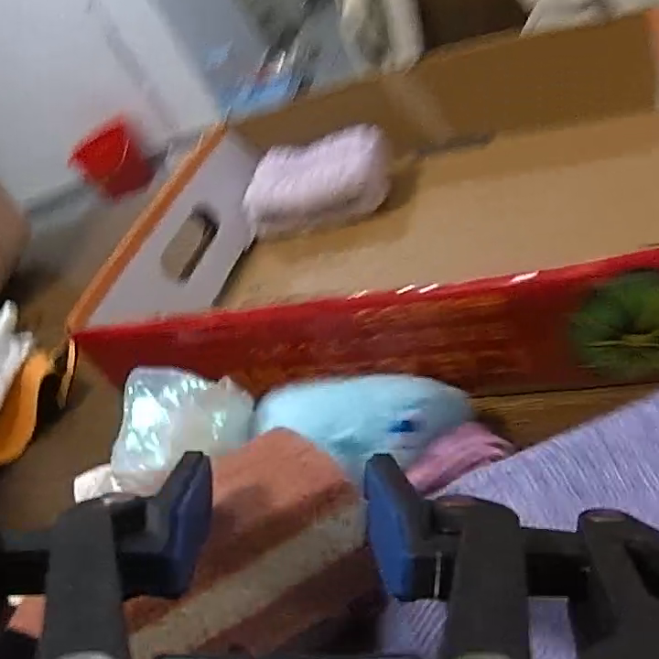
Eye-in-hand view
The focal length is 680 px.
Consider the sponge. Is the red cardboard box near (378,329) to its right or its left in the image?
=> right
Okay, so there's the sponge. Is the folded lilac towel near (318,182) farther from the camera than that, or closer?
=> farther
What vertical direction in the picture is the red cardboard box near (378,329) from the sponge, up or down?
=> up
